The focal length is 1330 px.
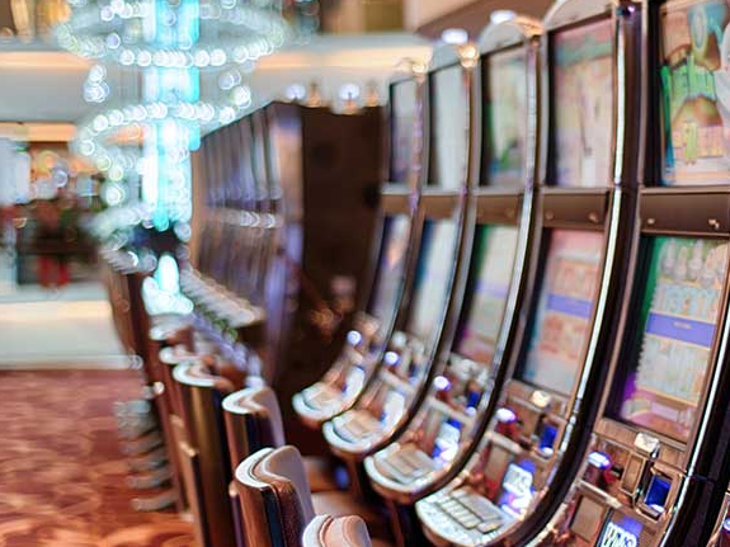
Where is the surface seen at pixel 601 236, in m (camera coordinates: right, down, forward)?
(0.52, -0.08, 2.92)

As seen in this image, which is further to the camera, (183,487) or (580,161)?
(183,487)

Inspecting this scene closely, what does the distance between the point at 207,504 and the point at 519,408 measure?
2.73 ft

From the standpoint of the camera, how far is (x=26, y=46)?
50.5 feet

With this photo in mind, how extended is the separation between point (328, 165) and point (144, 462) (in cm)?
170

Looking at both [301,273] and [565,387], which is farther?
[301,273]

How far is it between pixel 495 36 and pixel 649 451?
1465 millimetres

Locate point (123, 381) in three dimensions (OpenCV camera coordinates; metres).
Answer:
(-1.76, 0.79, 9.88)

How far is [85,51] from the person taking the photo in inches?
419

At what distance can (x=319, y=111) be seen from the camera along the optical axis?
5869mm

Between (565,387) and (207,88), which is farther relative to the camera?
(207,88)

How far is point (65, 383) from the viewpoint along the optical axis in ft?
32.0

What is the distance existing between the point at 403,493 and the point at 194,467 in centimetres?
52

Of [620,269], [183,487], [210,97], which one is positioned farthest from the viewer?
[210,97]

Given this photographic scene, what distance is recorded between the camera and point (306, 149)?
584 cm

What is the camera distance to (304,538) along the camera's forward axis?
1580 millimetres

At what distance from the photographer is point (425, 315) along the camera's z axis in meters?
4.22

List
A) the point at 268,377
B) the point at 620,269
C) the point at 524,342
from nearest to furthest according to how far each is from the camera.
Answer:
the point at 620,269, the point at 524,342, the point at 268,377

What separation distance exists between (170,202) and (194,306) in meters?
2.42

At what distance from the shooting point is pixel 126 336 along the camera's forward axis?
7.20 meters

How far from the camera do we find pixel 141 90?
14880mm

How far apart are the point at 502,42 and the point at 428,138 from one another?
0.79m

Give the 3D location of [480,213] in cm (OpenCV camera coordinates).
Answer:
(31, -16, 359)
